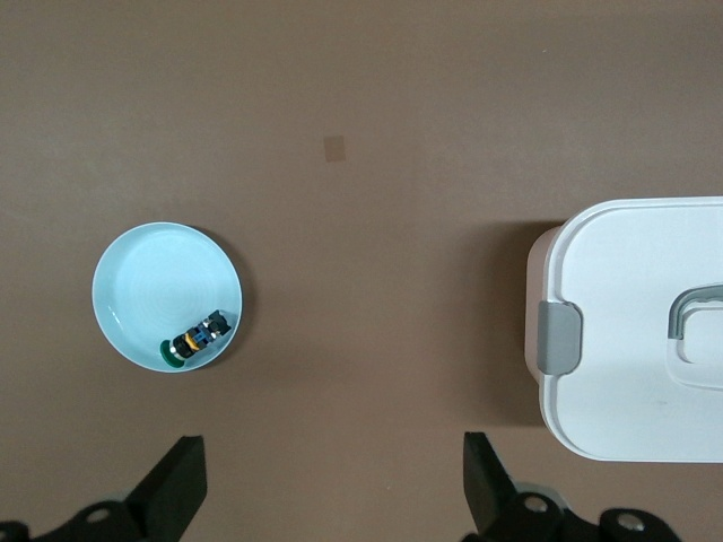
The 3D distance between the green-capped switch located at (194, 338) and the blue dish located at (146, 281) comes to 10.4 cm.
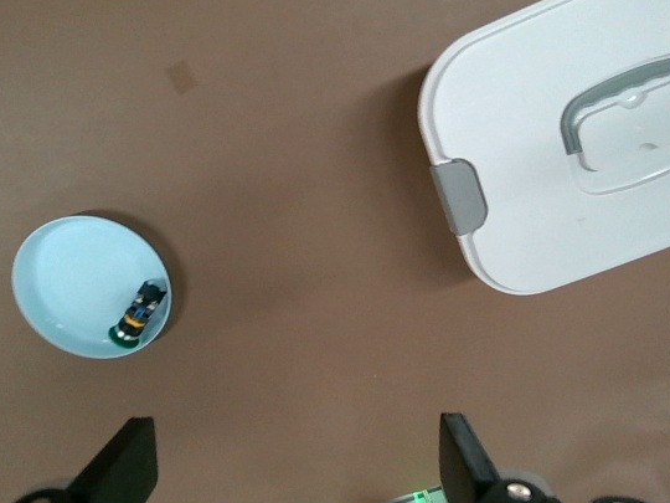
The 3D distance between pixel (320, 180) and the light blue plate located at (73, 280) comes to 32.6 cm.
